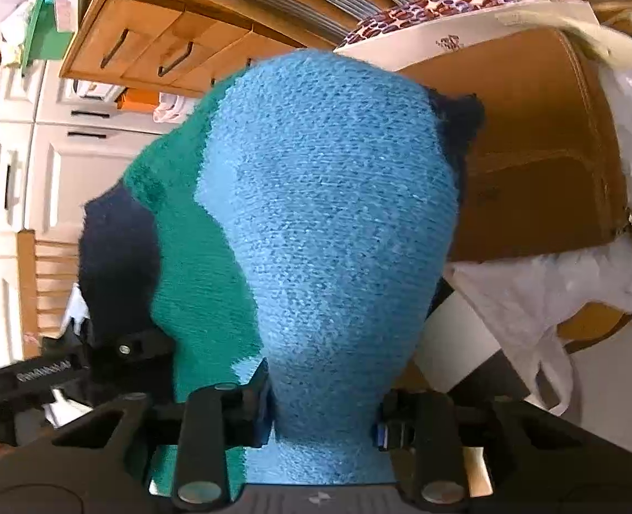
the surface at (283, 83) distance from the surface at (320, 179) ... 2.9 centimetres
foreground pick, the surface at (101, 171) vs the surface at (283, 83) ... The surface at (283, 83)
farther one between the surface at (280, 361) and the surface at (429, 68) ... The surface at (429, 68)
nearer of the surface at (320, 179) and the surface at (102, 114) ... The surface at (320, 179)
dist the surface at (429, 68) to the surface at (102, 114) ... 112.9 centimetres
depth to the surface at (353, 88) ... 9.5 centimetres
